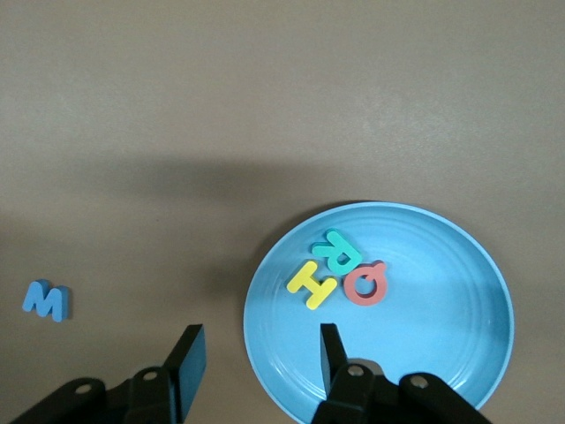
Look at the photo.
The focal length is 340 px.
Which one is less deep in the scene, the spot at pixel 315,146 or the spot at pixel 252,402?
The spot at pixel 315,146

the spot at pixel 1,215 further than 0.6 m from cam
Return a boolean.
False

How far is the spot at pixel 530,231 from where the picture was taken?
0.254 m

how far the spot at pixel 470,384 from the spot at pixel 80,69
0.393 m

